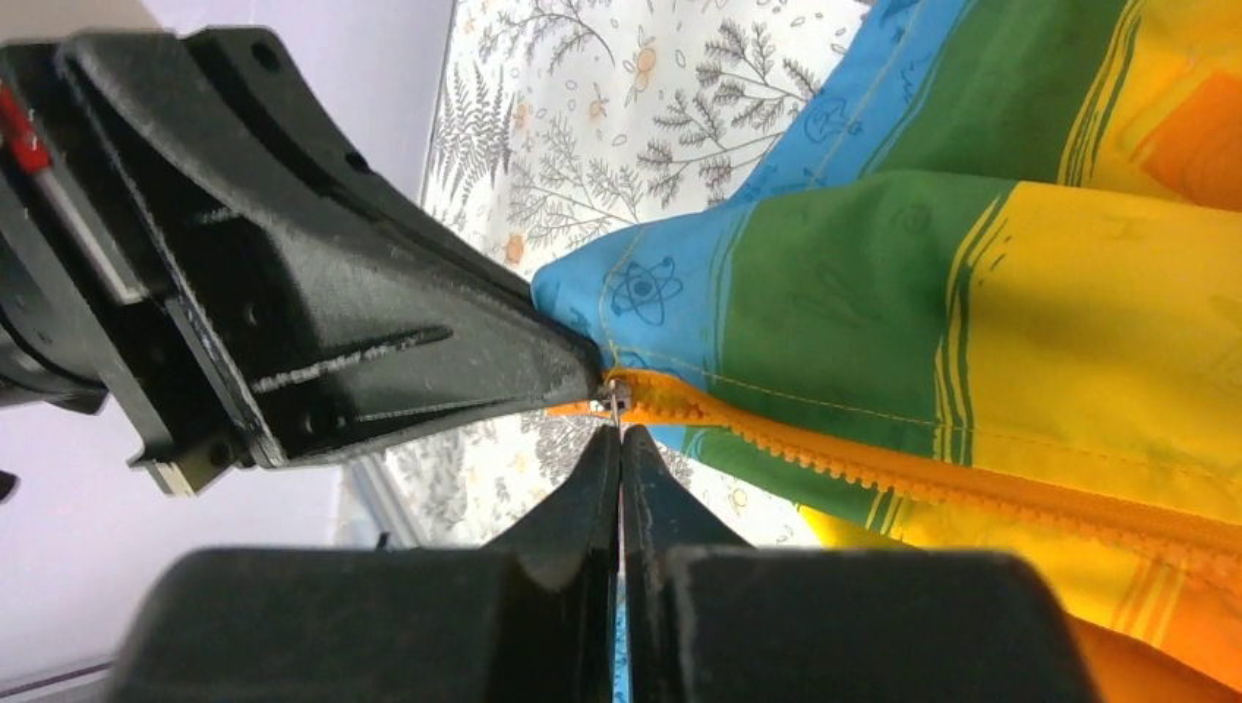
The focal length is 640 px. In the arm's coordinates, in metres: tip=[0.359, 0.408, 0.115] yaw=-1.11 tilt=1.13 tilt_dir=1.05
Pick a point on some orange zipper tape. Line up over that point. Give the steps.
Orange zipper tape: at (952, 491)
Going straight down, the gripper lands at: (868, 405)
Error right in the image ≈ 0.060 m
Error up in the image ≈ -0.008 m
Image right, in the arm's axes = (cos(yaw), sin(yaw)) = (cos(-1.11), sin(-1.11)) = (0.445, -0.896)
Image up, in the arm's axes = (-sin(yaw), cos(yaw)) = (0.896, 0.445)
Move = error right · image right + error up · image up = 0.060 · (0.445, -0.896) + (-0.008) · (0.896, 0.445) = (0.020, -0.057) m
Goal = tip + move = (0.359, 0.408) + (0.020, -0.057) = (0.379, 0.351) m
Length of the move = √(0.020² + (-0.057)²) = 0.060 m
Lined up already (within 0.02 m)? 0.060 ≥ 0.02, so no
